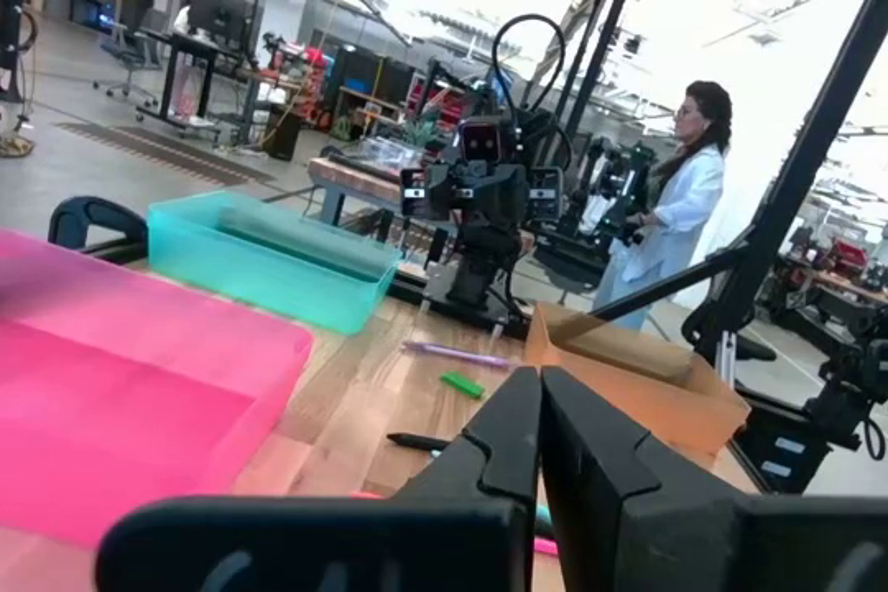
Query: How far is the pink rectangular plastic bin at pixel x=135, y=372 beyond where the jaws currently end, along the gripper axis?
Result: 10.3 inches
Query: Is the pink rectangular plastic bin positioned to the left or right of the gripper in this frame?
Result: Left
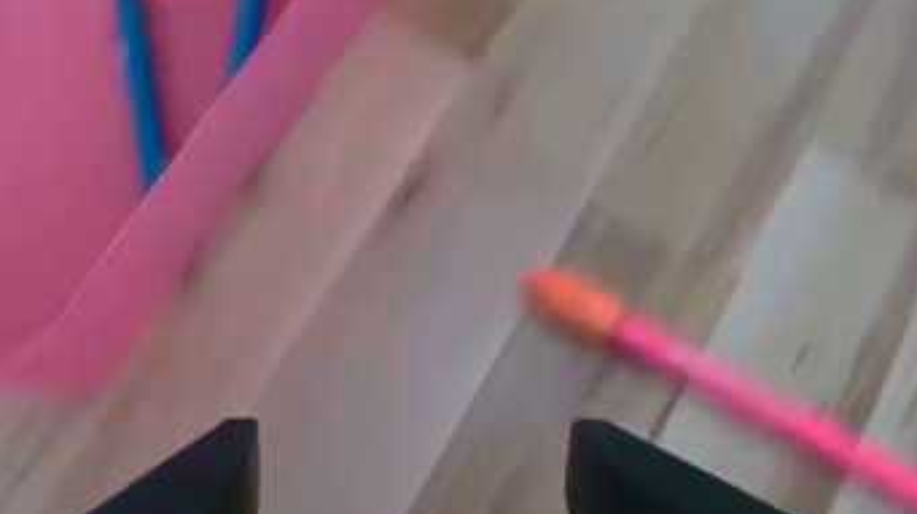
Query: How far is the pink stick beyond where the jaws currently end, along the gripper axis?
Result: 4.1 inches
Query: Is the pink stick positioned to the left or right of the gripper in this frame?
Result: Right
